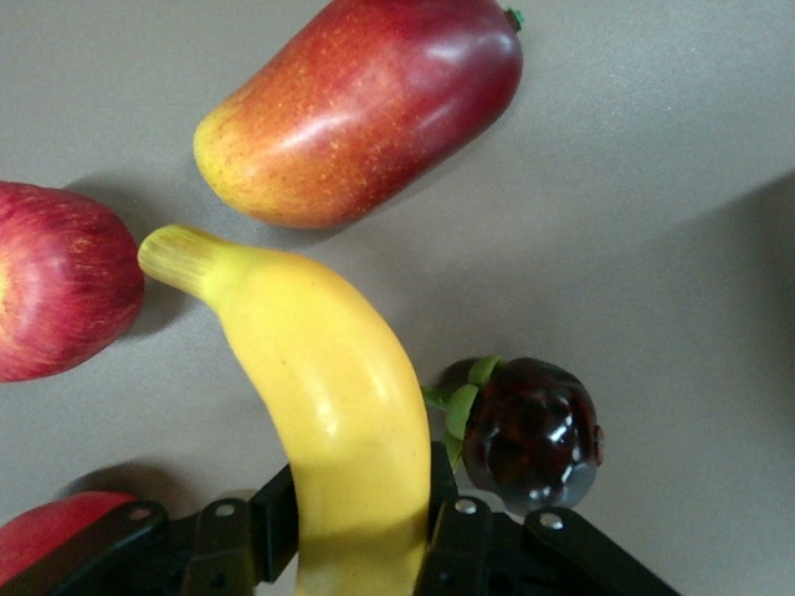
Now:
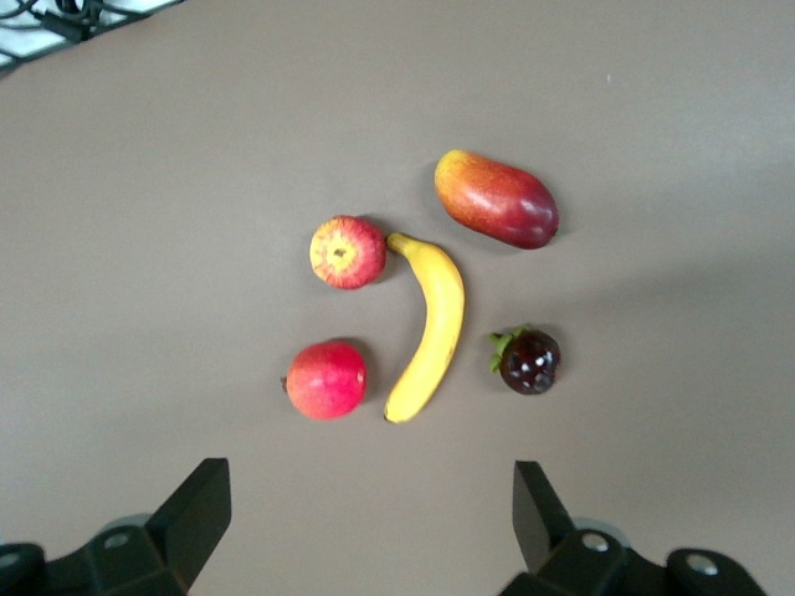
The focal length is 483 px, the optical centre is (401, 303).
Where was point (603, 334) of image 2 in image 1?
[648, 329]
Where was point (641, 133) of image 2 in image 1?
out of view
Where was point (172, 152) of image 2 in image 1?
out of view
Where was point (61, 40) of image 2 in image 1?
out of view
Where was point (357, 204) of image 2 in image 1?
[50, 163]
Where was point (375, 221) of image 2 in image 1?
[107, 195]
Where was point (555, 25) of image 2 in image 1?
out of view
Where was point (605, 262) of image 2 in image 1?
[625, 180]
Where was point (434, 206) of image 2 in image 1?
hidden
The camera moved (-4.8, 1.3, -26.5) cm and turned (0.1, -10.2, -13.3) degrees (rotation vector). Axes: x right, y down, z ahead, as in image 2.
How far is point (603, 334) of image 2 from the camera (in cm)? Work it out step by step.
Same point in image 1: (648, 329)
Lens distortion: small
Corrected for the turn = (648, 329) rotated by (-0.1, 10.2, 13.3) degrees = (753, 406)
Disparity in x = 753 - 603 = 150 px
Pixels from centre = 753 - 401 = 352 px
Depth = (focal length · move right - pixels from centre · move ahead) / disparity = (483 · (-4.8) - 352 · (-26.5)) / 150 = (-2318.4 - (-9328)) / 150 = 7009.6 / 150 = 46.7 cm
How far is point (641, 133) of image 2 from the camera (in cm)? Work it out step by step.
Same point in image 1: out of view, so can't triangulate
Depth ≈ 43.4 cm
